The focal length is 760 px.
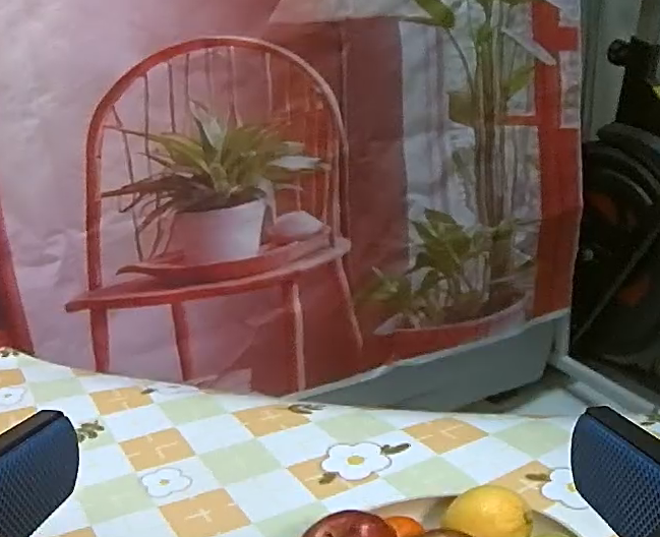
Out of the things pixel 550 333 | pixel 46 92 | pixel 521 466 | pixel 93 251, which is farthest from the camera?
pixel 550 333

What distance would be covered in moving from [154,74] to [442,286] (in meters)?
0.630

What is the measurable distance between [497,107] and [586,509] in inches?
35.48

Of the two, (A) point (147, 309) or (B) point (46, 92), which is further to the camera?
(A) point (147, 309)

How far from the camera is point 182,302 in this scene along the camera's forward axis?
1128mm

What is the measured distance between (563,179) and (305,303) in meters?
0.557

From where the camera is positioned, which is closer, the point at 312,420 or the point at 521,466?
the point at 521,466

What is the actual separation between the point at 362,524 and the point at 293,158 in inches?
30.62

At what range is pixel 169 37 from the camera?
39.41 inches

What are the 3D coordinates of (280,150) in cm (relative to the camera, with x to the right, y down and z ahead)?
(-7.5, -17.7, 112.7)

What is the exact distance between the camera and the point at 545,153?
1353 millimetres

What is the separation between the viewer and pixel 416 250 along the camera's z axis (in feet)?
4.248

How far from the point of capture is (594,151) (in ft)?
4.757

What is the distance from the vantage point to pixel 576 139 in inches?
54.09

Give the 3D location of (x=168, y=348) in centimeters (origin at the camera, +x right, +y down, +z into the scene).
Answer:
(-24.6, 12.2, 113.8)

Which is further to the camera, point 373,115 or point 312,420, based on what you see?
point 373,115

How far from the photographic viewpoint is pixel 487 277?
137.8 centimetres

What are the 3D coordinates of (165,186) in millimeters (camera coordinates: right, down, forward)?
(-235, -116, 1064)

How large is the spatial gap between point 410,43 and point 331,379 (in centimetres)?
57.4

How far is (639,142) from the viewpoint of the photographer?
53.15 inches

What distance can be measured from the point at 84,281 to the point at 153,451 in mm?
483

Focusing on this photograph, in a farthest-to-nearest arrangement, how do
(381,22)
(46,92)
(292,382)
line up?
(292,382)
(381,22)
(46,92)

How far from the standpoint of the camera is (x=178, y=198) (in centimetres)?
107.7
